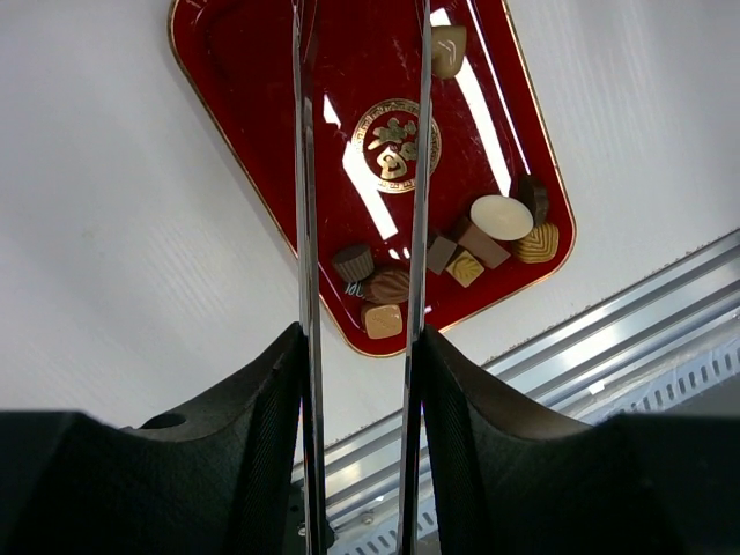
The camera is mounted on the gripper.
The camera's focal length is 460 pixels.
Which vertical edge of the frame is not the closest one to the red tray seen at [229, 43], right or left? right
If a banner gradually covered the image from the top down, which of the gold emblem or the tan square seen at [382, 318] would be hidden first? the gold emblem
